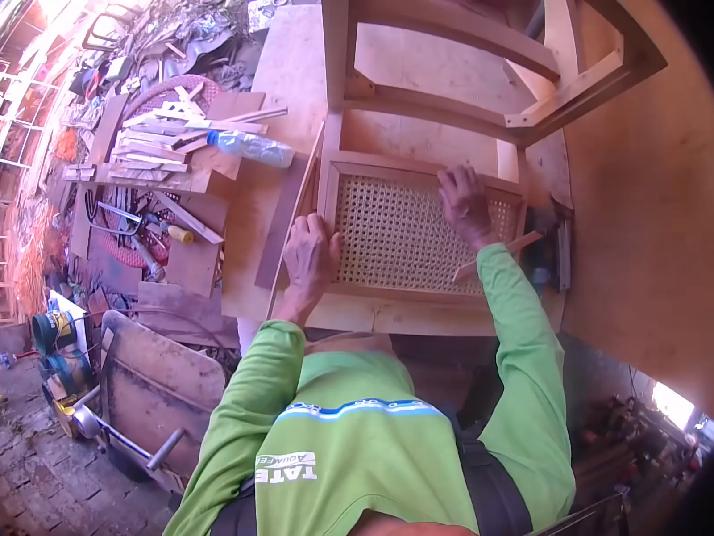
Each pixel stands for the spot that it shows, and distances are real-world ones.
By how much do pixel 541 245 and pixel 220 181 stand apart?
81.0 centimetres

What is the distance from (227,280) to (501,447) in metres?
0.622

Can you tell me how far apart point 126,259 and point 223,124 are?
47.6 centimetres

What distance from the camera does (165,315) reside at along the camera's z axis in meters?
1.119

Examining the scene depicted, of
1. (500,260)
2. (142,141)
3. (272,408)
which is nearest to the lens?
(272,408)

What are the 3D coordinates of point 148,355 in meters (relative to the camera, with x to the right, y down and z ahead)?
(-1.091, 0.476, 1.092)

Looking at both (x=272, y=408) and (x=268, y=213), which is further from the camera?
(x=268, y=213)

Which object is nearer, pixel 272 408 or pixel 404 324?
pixel 272 408

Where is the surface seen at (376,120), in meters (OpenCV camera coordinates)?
(0.057, -0.365, 0.614)

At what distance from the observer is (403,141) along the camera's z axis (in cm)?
60.8

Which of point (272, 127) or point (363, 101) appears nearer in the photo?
point (363, 101)

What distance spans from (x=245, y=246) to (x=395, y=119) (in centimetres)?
48.4

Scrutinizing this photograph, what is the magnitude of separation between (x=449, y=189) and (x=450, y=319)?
317mm

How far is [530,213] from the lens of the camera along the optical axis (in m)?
0.623

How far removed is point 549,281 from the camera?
622 mm

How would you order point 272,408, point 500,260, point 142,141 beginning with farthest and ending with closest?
point 142,141, point 500,260, point 272,408

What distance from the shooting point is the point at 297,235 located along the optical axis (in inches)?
19.08

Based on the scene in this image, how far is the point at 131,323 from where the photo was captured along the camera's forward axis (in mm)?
1099

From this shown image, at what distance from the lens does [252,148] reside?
1.674 ft

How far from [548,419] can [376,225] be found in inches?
18.04

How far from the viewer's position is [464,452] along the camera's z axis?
0.235 metres

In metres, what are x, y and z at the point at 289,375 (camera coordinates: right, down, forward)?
(-0.102, 0.167, 0.393)

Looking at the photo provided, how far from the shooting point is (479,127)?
1.696ft
